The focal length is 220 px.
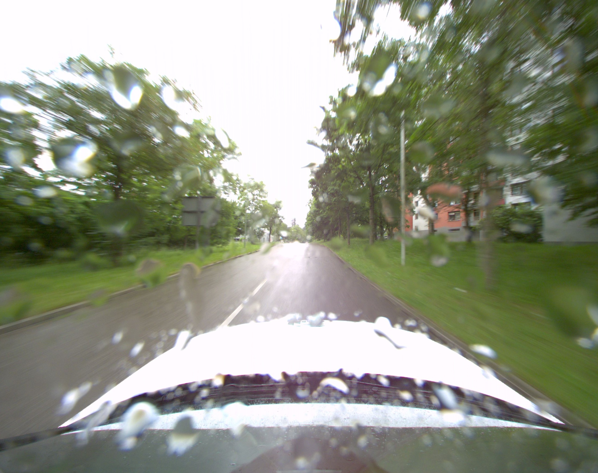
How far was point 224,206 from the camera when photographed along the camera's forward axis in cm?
2197

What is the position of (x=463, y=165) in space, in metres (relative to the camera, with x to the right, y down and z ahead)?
(3.47, -1.49, 4.84)

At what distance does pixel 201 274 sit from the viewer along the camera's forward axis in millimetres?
9007

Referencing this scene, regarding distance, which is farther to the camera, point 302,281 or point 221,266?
point 221,266

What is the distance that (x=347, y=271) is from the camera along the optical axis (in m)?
9.55

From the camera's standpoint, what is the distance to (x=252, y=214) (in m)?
40.3

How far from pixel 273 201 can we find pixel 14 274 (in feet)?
151

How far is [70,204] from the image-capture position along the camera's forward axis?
49.9 ft

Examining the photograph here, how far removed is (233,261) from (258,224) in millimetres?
25604

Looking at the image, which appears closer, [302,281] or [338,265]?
[302,281]

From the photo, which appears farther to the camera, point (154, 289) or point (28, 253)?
point (28, 253)

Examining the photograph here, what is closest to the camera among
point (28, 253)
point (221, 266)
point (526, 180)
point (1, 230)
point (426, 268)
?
point (526, 180)

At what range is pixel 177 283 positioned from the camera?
23.6 feet

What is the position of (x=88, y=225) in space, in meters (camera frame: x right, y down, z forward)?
(-19.82, -0.85, 20.62)

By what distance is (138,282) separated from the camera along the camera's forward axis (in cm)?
693

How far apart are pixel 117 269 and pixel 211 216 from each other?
712 cm

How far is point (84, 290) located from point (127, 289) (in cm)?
90

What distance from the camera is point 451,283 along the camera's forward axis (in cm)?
578

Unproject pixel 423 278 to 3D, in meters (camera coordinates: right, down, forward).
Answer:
(3.60, 1.26, 6.67)

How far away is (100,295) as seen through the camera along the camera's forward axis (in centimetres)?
558

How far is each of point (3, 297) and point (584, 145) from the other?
1386 cm

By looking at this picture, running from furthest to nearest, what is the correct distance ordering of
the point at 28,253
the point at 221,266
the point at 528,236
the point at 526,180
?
the point at 528,236
the point at 28,253
the point at 221,266
the point at 526,180

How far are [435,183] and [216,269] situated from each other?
12.6 meters
